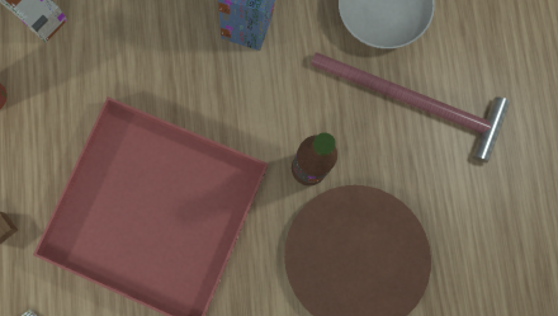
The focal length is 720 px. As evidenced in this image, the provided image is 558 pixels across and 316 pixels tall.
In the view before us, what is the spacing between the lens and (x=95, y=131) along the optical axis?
1.205 m

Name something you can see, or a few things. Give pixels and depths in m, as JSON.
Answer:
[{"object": "hammer", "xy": [425, 103], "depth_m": 1.242}]

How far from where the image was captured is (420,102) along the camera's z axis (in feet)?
4.077

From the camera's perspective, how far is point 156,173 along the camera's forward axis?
4.003 ft

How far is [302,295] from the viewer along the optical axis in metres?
1.188

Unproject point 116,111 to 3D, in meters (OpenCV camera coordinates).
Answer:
(-0.283, -0.081, 1.234)

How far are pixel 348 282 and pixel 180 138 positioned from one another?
366mm

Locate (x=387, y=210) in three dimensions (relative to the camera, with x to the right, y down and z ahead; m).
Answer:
(0.177, 0.085, 1.222)

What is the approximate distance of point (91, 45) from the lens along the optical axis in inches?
49.38

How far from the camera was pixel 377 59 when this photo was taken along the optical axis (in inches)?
50.28

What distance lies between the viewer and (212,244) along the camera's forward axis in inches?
47.47

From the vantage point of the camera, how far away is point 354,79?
1247 mm
